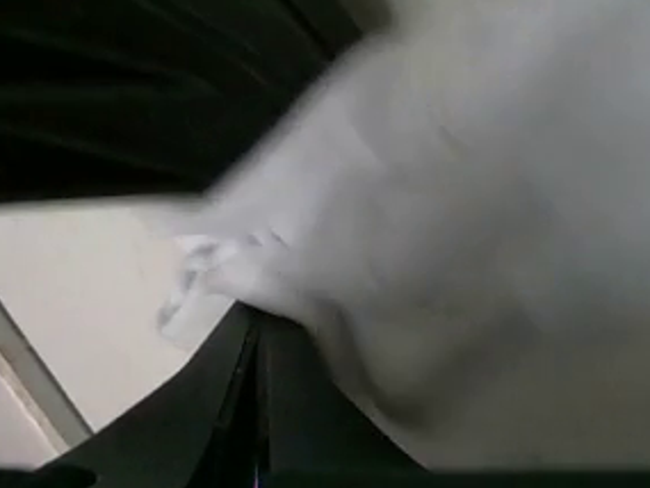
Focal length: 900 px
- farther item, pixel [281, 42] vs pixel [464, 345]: pixel [464, 345]
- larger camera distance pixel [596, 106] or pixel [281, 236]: pixel [281, 236]
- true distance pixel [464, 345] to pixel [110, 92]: 6.8 cm
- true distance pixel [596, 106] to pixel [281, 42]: 3.9 cm
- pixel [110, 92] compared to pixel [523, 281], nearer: pixel [110, 92]
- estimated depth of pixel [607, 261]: 12.0 cm
